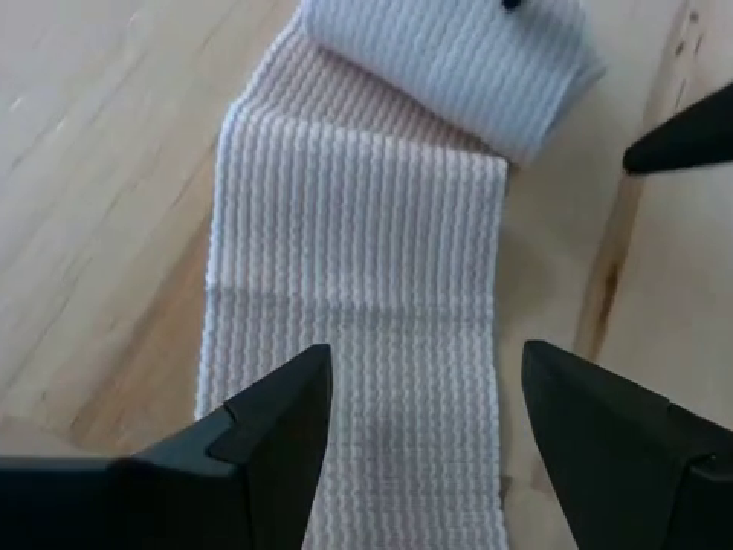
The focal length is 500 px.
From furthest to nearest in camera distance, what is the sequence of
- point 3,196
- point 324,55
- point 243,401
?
point 324,55 > point 3,196 > point 243,401

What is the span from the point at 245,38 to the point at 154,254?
0.072 m

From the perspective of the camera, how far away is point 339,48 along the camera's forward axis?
14.3 centimetres

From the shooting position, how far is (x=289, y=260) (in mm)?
131

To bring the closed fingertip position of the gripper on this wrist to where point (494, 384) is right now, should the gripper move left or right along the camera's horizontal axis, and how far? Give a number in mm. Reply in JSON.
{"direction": "right", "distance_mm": 22}

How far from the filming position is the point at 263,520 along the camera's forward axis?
0.063 meters

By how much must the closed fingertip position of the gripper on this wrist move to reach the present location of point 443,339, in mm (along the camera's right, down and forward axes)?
(8, -2, 25)

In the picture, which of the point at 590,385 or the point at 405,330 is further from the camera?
the point at 405,330

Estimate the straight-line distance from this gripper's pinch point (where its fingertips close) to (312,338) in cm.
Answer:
3.2

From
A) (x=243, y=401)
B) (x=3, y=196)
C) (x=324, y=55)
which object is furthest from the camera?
(x=324, y=55)

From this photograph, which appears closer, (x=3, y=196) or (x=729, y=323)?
(x=3, y=196)

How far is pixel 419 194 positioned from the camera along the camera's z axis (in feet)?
0.452

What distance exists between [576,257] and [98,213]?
136 millimetres

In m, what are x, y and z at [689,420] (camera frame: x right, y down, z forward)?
(0.046, 0.021, 0.068)

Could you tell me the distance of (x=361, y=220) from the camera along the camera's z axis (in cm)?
13.5

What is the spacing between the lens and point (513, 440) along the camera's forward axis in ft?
0.430

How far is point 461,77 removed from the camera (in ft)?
0.430

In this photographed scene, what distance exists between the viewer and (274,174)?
13.2 cm

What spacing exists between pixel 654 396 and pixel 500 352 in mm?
63

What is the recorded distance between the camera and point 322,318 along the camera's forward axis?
0.129 m

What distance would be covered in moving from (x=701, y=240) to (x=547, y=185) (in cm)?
6.0

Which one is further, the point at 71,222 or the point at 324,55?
the point at 324,55

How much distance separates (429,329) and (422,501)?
0.143 feet

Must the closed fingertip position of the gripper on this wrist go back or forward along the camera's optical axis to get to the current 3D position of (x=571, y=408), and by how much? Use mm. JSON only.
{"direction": "back", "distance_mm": 27}

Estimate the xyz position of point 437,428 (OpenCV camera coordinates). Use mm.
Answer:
(18, 40, 127)

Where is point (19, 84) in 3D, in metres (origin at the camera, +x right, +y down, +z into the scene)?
(-0.091, -0.050, 0.130)

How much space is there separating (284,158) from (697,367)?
0.459ft
